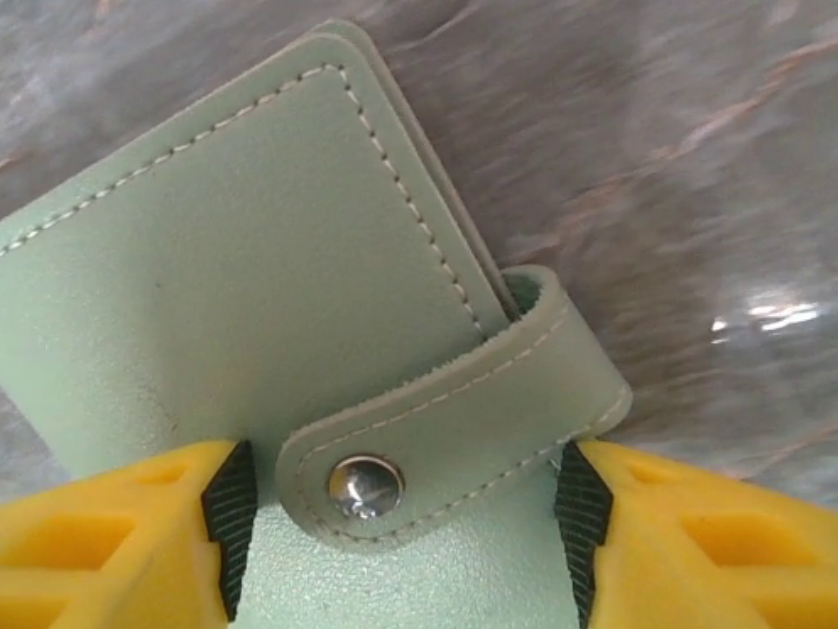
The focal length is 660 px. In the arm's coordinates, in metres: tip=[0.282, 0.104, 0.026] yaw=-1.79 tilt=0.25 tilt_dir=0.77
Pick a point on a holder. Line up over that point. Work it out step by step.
Holder: at (228, 278)
Spot straight below the gripper: (406, 469)
Offset right in the picture ≈ -0.024 m
Offset up in the picture ≈ 0.028 m
Picture right, in the arm's axes = (cos(yaw), sin(yaw)) = (cos(-1.79), sin(-1.79)) = (-0.217, -0.976)
Picture up, in the arm's axes = (-sin(yaw), cos(yaw)) = (0.976, -0.217)
Move = offset right × picture right + offset up × picture up = -0.024 × (-0.217, -0.976) + 0.028 × (0.976, -0.217) = (0.033, 0.017) m
New position = tip + move = (0.282, 0.104) + (0.033, 0.017) = (0.315, 0.121) m
Distance to move = √(0.033² + 0.017²) = 0.037 m
Lined up already (within 0.02 m)? 0.037 ≥ 0.02, so no
